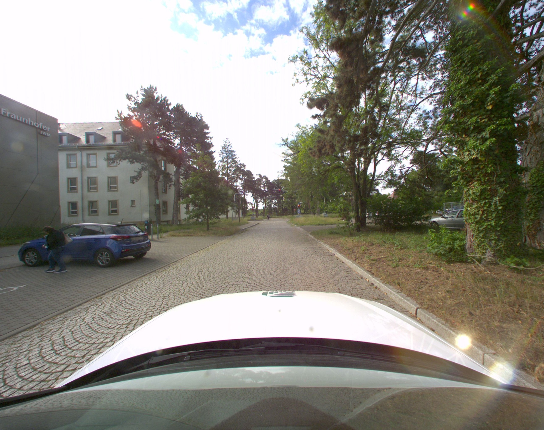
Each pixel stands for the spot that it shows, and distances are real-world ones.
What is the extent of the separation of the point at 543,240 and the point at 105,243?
1226 cm

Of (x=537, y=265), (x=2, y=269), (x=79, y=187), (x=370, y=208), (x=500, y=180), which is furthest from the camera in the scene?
(x=79, y=187)

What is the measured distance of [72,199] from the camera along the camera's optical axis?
2966cm

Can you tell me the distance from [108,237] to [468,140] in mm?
10226

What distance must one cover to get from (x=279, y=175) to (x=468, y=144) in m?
13.3

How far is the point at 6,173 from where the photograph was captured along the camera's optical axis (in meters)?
14.2

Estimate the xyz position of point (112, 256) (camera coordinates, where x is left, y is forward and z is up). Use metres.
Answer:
(5.51, 6.87, -1.41)

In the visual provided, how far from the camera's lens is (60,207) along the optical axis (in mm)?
17529

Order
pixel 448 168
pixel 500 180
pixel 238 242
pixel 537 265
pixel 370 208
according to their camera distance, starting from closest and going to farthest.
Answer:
pixel 537 265, pixel 500 180, pixel 448 168, pixel 238 242, pixel 370 208

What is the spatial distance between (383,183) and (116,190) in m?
34.3

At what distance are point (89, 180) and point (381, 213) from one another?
3829 cm

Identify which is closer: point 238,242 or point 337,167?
point 238,242

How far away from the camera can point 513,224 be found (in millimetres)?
3929

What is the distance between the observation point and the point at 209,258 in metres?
7.44

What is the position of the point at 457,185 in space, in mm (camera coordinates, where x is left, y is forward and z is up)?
(-3921, 4405, 599)

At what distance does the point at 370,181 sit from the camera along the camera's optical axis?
14.5 meters

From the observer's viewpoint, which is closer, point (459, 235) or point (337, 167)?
point (459, 235)

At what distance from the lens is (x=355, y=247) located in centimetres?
752

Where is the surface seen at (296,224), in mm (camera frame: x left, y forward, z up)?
(-2881, 28335, -1491)

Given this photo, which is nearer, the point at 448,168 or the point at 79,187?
the point at 448,168

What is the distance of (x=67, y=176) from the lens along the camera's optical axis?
97.2 ft

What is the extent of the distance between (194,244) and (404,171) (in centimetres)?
1235

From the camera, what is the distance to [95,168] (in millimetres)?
29563
